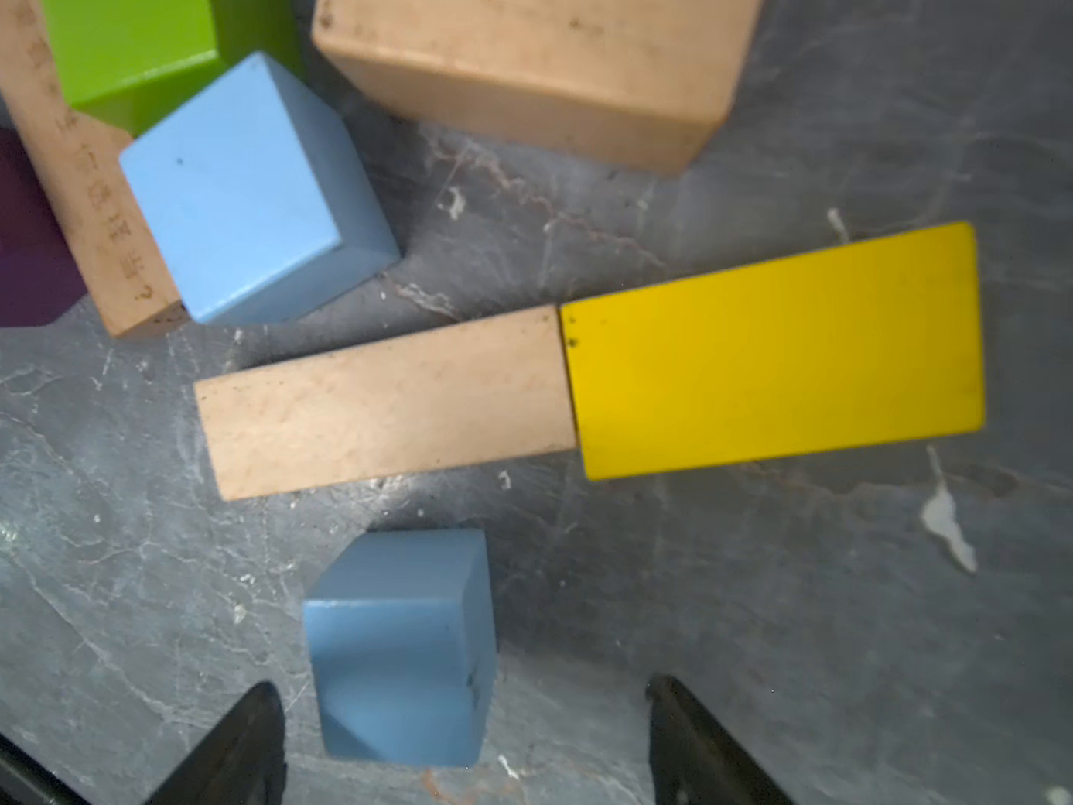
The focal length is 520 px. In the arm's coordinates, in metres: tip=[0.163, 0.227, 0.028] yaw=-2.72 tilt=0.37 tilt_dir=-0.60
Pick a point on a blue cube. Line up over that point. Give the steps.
Blue cube: pixel (401, 646)
Spot straight below the gripper: (468, 705)
Offset right in the picture ≈ -0.011 m
Offset up in the picture ≈ 0.013 m
Picture right, in the arm's axes = (cos(yaw), sin(yaw)) = (cos(-2.72), sin(-2.72)) = (-0.912, -0.409)
Picture up, in the arm's axes = (-sin(yaw), cos(yaw)) = (0.409, -0.912)
Move = offset right · picture right + offset up · picture up = -0.011 · (-0.912, -0.409) + 0.013 · (0.409, -0.912) = (0.015, -0.007) m
New position = tip + move = (0.163, 0.227) + (0.015, -0.007) = (0.178, 0.220) m
Distance to move = √(0.015² + (-0.007)²) = 0.017 m
Lined up before moving (within 0.02 m)? 0.017 < 0.02, so yes
